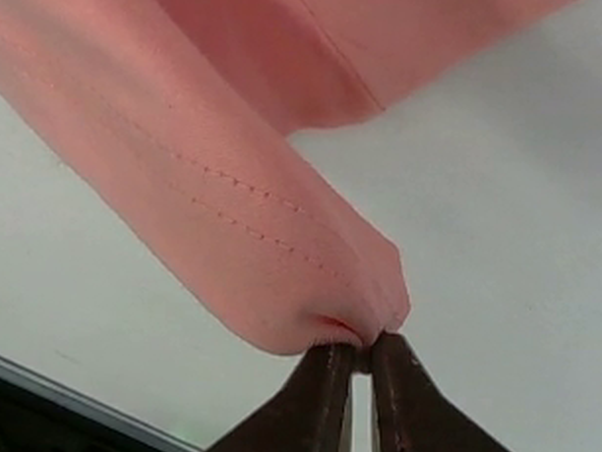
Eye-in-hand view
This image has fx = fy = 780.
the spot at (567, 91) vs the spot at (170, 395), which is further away The spot at (170, 395).
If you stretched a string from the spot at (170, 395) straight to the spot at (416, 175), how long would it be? 5.4 inches.
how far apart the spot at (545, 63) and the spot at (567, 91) 0.5 inches.
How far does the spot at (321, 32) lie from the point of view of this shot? 8.3 inches.
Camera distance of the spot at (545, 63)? 8.5 inches.
